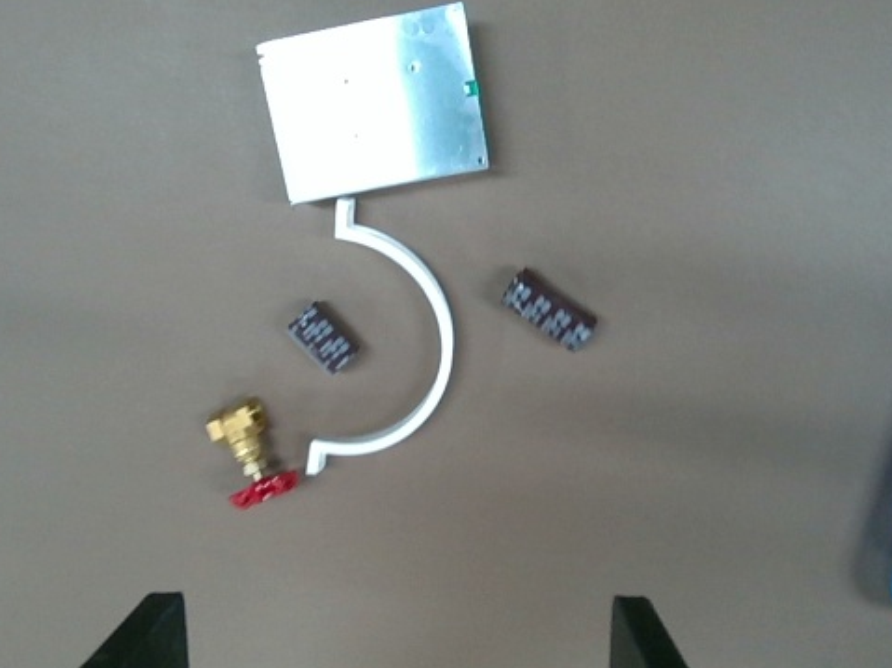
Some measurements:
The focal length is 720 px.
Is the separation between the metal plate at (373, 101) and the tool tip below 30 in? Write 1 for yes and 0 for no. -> 1
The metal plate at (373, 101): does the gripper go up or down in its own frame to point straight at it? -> up
